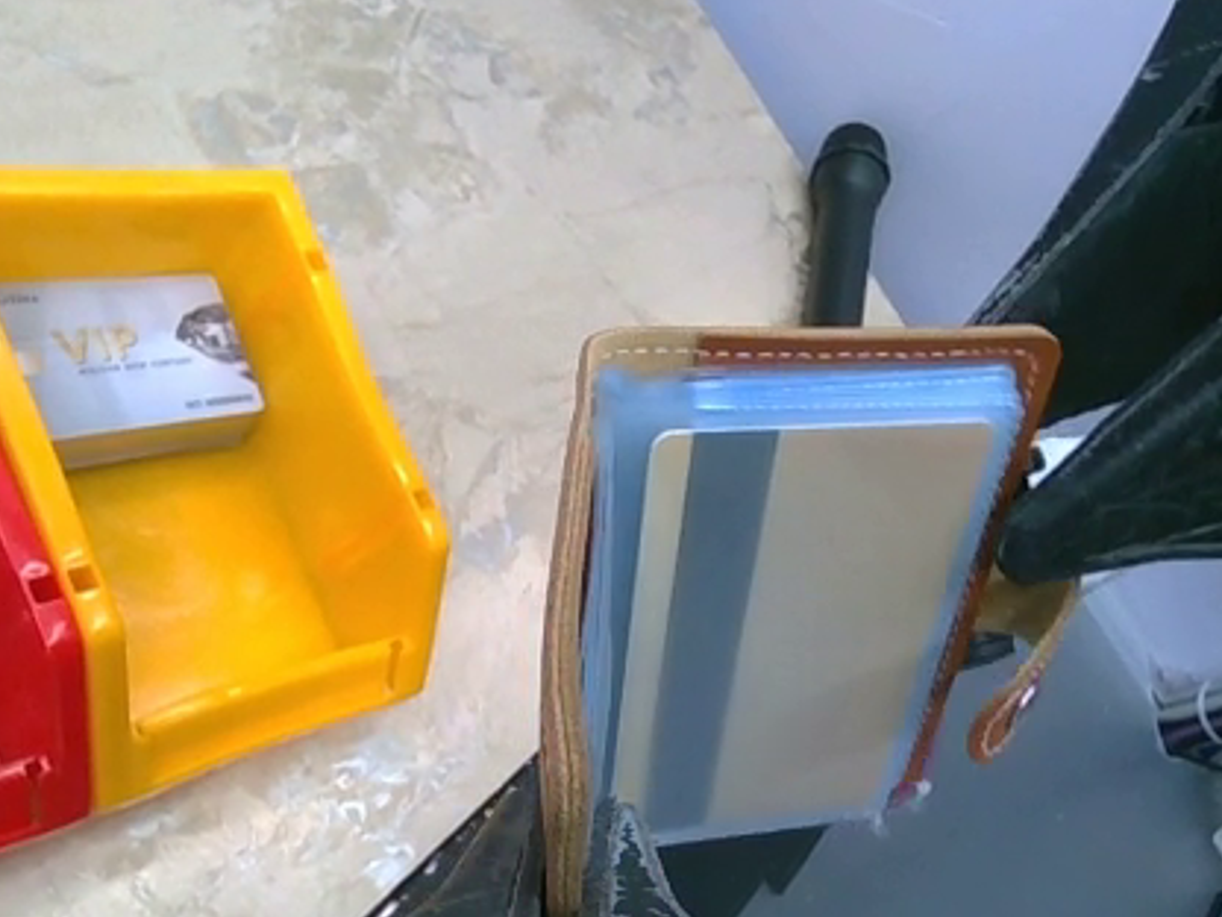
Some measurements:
Depth of the yellow bin at (x=254, y=586) from the viewer (cm)? Round it. Tell me briefly.
I'd estimate 41 cm.
Actual length of the yellow bin at (x=254, y=586), please. [cm] Round it. Tell me briefly.
around 18 cm
